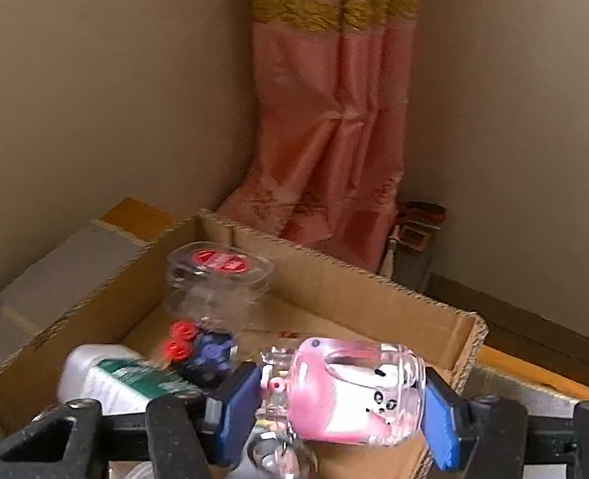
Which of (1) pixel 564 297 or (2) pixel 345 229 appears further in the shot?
(1) pixel 564 297

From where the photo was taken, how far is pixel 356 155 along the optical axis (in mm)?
722

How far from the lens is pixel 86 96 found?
49.9 centimetres

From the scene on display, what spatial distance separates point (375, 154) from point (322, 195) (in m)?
0.116

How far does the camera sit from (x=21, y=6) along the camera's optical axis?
37.4 centimetres

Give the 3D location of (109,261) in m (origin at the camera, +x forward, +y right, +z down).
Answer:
(0.447, -0.182, 0.020)

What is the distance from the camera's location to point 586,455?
6.4 centimetres

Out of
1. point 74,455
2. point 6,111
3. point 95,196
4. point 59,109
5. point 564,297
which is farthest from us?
point 564,297

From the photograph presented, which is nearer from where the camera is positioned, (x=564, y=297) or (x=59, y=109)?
(x=59, y=109)

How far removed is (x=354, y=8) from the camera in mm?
565

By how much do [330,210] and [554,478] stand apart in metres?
0.549

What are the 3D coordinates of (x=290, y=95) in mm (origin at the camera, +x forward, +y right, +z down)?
(699, -9, -214)

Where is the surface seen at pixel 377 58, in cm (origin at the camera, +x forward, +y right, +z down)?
(64.1, 11.3, -25.6)

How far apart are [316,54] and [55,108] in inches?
13.54

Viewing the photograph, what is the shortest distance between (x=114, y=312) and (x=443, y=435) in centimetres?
30.2

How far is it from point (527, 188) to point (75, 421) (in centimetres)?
97.4

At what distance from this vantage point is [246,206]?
0.783 metres

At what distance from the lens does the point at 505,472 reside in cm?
6.2

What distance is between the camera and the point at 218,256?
1.203ft

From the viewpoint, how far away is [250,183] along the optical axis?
0.813 meters

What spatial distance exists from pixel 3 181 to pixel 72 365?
0.924 ft

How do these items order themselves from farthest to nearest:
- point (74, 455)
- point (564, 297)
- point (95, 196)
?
point (564, 297) > point (95, 196) > point (74, 455)

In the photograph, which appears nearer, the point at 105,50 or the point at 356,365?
the point at 356,365
